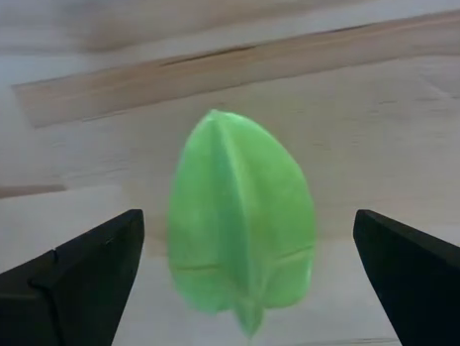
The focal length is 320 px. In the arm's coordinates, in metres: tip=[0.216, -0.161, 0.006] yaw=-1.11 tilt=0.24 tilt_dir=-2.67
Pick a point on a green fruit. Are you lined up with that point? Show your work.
Green fruit: pixel (240, 222)
Where the gripper would land: (256, 226)
Error right in the image ≈ -0.006 m
Error up in the image ≈ 0.010 m
Image right, in the arm's axes = (cos(yaw), sin(yaw)) = (cos(-1.11), sin(-1.11)) = (0.445, -0.896)
Image up, in the arm's axes = (-sin(yaw), cos(yaw)) = (0.896, 0.445)
Move = error right × image right + error up × image up = -0.006 × (0.445, -0.896) + 0.010 × (0.896, 0.445) = (0.006, 0.010) m
Goal = tip + move = (0.216, -0.161) + (0.006, 0.010) = (0.222, -0.151) m
Length of the move = √(0.006² + 0.010²) = 0.012 m
Lined up (within 0.02 m)? 0.012 < 0.02, so yes
